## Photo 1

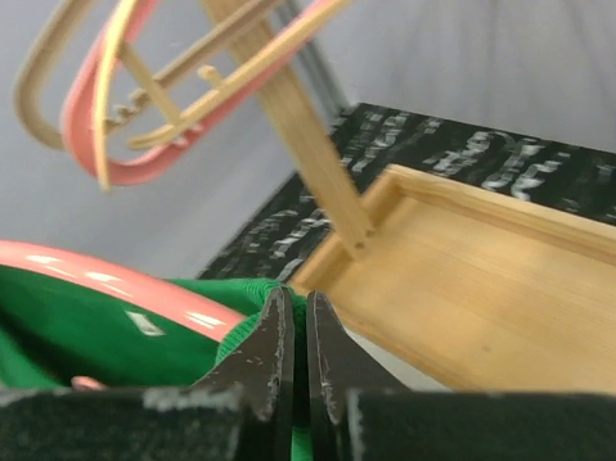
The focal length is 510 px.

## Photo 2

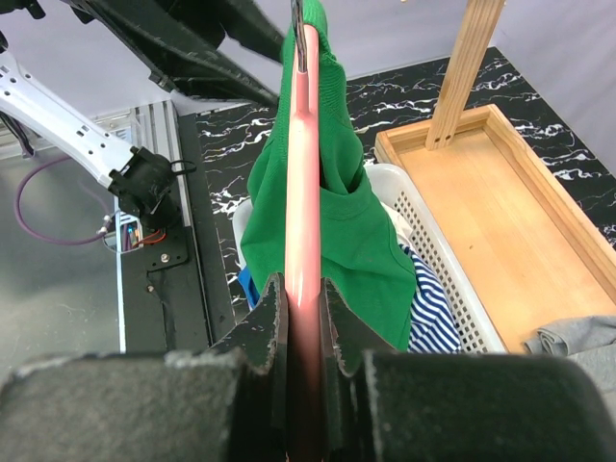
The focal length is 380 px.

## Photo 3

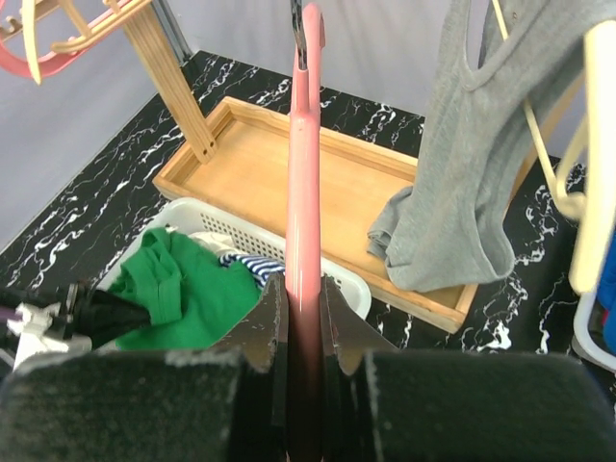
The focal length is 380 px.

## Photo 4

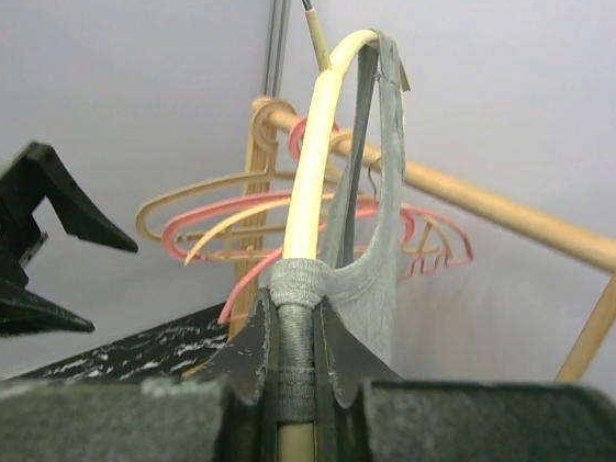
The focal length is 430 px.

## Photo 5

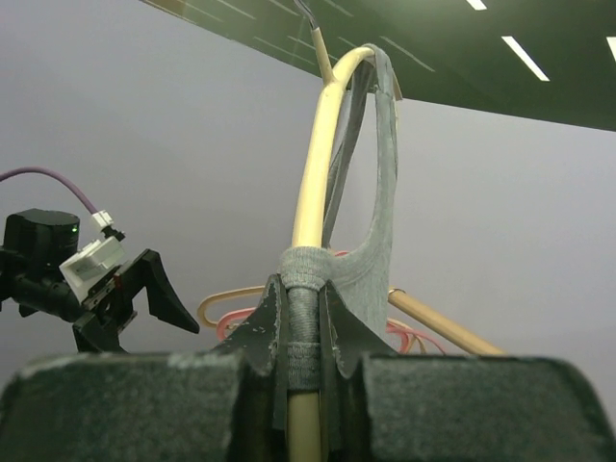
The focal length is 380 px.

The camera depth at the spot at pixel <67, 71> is 71.4 centimeters.
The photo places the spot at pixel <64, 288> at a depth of 43.7 centimeters.
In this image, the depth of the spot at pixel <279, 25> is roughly 220.0 centimeters.
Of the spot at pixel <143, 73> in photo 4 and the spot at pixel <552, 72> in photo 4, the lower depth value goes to the spot at pixel <552, 72> in photo 4.
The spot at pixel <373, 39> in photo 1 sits 77.7 centimeters from the camera.
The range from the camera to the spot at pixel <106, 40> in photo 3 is 78.5 centimeters.
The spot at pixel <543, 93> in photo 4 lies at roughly 61.6 centimeters from the camera.
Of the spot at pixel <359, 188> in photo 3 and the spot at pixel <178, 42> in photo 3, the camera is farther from the spot at pixel <178, 42> in photo 3.
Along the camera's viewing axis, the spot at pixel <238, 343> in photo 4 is 9.5 centimeters out.
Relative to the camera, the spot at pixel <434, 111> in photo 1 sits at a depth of 81.4 centimeters.
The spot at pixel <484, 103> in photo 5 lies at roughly 316.4 centimeters from the camera.
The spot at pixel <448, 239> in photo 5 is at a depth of 83.6 centimeters.
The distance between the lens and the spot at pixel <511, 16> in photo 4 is 62.6 centimeters.
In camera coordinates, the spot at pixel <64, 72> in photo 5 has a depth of 71.1 centimeters.
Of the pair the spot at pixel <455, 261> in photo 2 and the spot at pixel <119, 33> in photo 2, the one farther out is the spot at pixel <455, 261> in photo 2.
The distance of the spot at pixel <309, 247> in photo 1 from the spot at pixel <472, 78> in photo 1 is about 33.2 centimeters.
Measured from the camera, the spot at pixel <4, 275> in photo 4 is 35.6 centimeters away.
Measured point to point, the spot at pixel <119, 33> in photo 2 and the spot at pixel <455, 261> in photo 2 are 42.6 centimeters apart.
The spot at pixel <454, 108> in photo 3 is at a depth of 34.6 centimeters.
